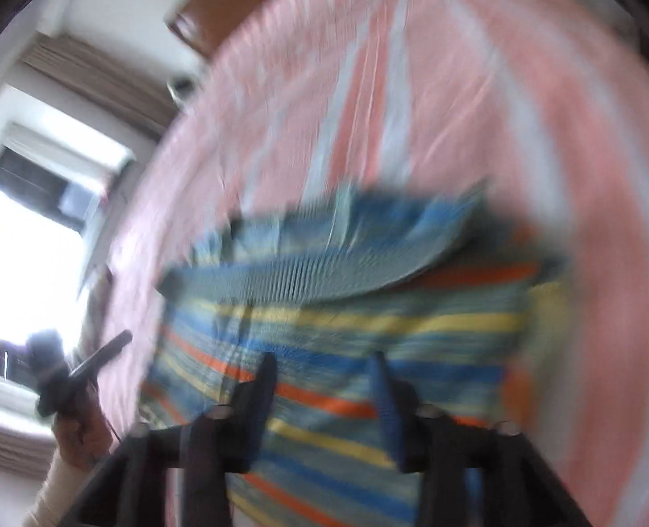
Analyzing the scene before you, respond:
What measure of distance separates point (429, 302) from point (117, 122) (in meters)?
2.672

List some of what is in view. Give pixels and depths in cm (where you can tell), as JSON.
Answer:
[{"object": "garment", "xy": [362, 304], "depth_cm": 17.0}, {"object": "bright window", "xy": [14, 250]}, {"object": "bed", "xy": [586, 205]}]

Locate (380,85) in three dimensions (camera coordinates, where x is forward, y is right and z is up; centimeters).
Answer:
(25.9, 6.2, 20.2)

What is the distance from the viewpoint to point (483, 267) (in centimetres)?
13.2

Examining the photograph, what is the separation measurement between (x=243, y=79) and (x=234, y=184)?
54.6 cm

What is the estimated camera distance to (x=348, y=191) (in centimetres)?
21.7

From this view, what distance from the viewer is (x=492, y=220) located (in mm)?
138

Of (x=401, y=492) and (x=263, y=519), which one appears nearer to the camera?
(x=401, y=492)

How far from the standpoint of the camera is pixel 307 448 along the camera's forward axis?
150mm

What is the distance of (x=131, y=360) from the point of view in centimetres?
37.8

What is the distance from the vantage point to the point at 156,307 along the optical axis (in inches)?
14.47

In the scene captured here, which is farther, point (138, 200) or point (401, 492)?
point (138, 200)

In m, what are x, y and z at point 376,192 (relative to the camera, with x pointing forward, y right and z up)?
(0.198, 0.038, 0.053)

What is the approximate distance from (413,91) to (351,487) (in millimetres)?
325

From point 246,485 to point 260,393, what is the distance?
15.3cm

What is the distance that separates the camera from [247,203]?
0.308 meters

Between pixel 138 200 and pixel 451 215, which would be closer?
pixel 451 215

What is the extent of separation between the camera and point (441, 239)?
0.150 metres
